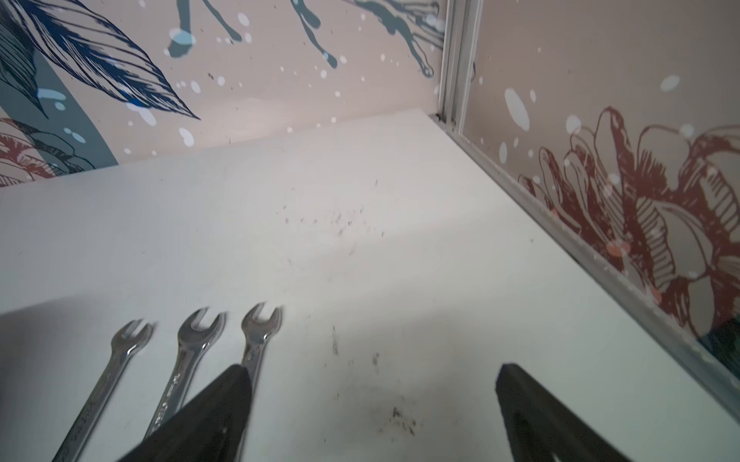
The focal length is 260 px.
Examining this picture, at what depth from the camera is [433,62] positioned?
46.4cm

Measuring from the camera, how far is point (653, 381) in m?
0.173

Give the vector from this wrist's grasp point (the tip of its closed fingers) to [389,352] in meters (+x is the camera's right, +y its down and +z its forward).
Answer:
(0.014, 0.034, 0.095)

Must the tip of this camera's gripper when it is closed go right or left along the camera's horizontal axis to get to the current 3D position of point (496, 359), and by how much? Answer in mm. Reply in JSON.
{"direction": "right", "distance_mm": 90}

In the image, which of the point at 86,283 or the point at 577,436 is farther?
the point at 86,283

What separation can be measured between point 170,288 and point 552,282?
34.6 cm

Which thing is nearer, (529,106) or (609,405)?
(609,405)

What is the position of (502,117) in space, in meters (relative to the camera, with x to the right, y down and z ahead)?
(0.195, -0.152, 0.378)

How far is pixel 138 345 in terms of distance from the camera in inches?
7.88

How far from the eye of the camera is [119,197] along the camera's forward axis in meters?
0.349

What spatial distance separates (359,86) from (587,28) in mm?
317

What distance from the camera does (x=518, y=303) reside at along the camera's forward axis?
215 mm

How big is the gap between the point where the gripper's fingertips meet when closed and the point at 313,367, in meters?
0.106

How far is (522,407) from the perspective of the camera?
0.262ft

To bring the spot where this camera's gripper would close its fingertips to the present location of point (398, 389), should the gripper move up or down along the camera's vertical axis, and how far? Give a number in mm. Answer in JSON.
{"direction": "down", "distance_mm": 50}

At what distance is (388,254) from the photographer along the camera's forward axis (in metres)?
0.254

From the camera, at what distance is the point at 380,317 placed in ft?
0.687

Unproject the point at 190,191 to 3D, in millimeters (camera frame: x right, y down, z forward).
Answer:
(-242, -49, 352)

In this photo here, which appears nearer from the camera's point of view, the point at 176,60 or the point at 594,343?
the point at 594,343

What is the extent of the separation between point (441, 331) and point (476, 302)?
1.61 inches

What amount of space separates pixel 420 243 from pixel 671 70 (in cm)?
22.4

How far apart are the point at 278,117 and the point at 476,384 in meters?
0.465

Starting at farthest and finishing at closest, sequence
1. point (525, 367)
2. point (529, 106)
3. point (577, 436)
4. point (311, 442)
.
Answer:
point (529, 106), point (525, 367), point (311, 442), point (577, 436)

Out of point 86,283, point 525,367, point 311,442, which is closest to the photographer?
point 311,442

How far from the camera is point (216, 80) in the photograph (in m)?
0.410

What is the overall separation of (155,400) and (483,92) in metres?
0.499

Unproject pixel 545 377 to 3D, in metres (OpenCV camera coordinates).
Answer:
(0.119, 0.093, 0.175)
